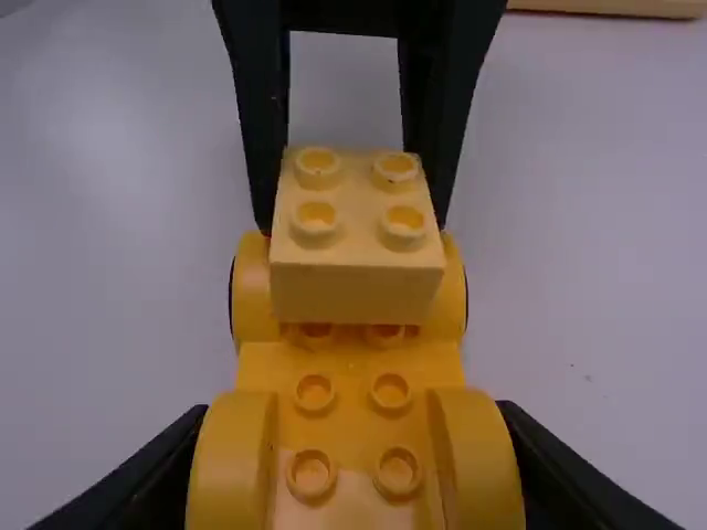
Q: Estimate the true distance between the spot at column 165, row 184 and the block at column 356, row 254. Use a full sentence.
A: The distance separating the spot at column 165, row 184 and the block at column 356, row 254 is roughly 126mm.
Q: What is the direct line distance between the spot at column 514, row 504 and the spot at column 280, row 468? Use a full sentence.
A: distance from the spot at column 514, row 504 to the spot at column 280, row 468 is roughly 43mm
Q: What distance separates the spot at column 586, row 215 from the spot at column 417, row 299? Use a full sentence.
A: The spot at column 586, row 215 and the spot at column 417, row 299 are 114mm apart.
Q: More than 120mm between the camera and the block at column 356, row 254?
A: no
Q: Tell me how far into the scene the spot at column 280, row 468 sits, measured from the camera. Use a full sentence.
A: From the lens, the spot at column 280, row 468 is about 84mm away.
